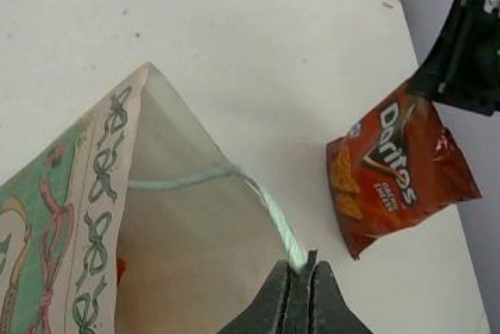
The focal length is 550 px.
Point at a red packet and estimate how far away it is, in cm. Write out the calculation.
Position in the image: (398, 172)
Edges: (363, 117), (416, 223)
Apparent size = √((416 - 363)² + (223 - 117)²) = 119 px
True size ≈ 14.3 cm
Distance = focal length · true size / apparent size = 550 · 14.3 / 119 = 66.1 cm
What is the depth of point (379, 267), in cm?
73.2
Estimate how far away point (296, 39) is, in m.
0.762
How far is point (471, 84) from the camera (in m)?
0.500
